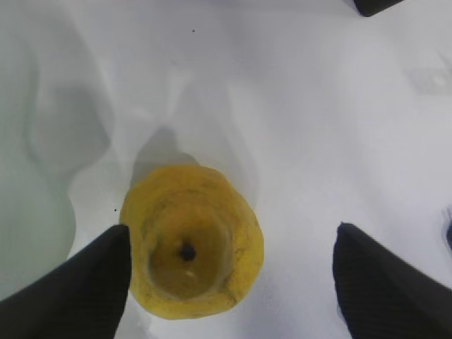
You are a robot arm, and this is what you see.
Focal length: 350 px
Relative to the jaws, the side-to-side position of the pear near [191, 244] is 0.014 meters left.
